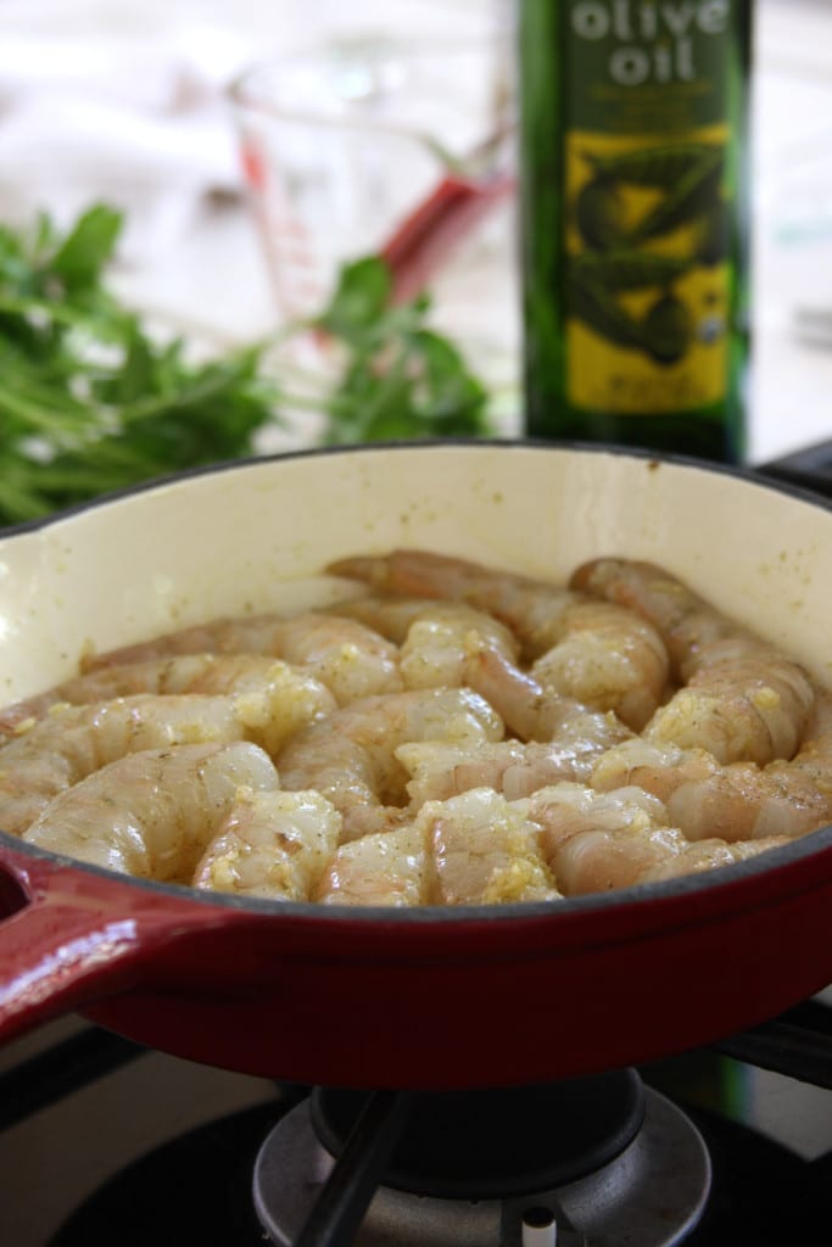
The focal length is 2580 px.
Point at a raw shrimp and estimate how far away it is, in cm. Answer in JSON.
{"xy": [541, 627], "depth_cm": 72.3}
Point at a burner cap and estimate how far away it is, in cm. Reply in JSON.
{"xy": [498, 1135], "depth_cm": 62.0}
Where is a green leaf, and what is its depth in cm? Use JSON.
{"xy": [88, 247], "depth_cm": 100.0}
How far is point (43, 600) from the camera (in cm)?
71.1
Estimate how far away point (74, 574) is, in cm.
71.6
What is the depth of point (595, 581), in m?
0.742
